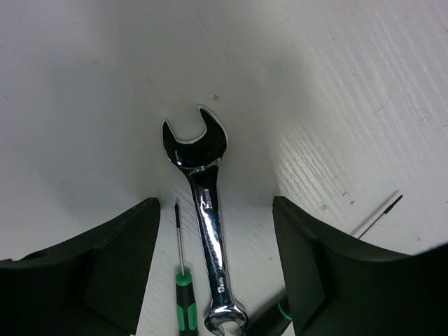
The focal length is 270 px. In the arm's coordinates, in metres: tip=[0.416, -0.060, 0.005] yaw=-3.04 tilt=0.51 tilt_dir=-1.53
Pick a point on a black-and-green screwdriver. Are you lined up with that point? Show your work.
Black-and-green screwdriver: pixel (183, 297)
Where the gripper would land: (215, 201)
Error right in the picture ≈ -0.021 m
Error up in the picture ≈ -0.061 m
Picture right, in the arm's axes = (cos(yaw), sin(yaw)) = (cos(-3.04), sin(-3.04)) = (-0.995, -0.101)
Picture up, in the arm's axes = (-sin(yaw), cos(yaw)) = (0.101, -0.995)
Move = error right · picture right + error up · picture up = -0.021 · (-0.995, -0.101) + (-0.061) · (0.101, -0.995) = (0.015, 0.063) m
New position = tip + move = (0.416, -0.060) + (0.015, 0.063) = (0.431, 0.003) m
Distance to move = √(0.015² + 0.063²) = 0.065 m
Lined up (within 0.02 m)? 0.065 ≥ 0.02, so no
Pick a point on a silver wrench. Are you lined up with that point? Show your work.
Silver wrench: pixel (208, 224)
Where the gripper would land: (215, 201)
Error right in the picture ≈ -0.004 m
Error up in the picture ≈ -0.013 m
Picture right, in the arm's axes = (cos(yaw), sin(yaw)) = (cos(-3.04), sin(-3.04)) = (-0.995, -0.101)
Picture up, in the arm's axes = (-sin(yaw), cos(yaw)) = (0.101, -0.995)
Move = error right · picture right + error up · picture up = -0.004 · (-0.995, -0.101) + (-0.013) · (0.101, -0.995) = (0.003, 0.013) m
New position = tip + move = (0.416, -0.060) + (0.003, 0.013) = (0.419, -0.047) m
Distance to move = √(0.003² + 0.013²) = 0.013 m
Lined up (within 0.02 m)? 0.013 < 0.02, so yes
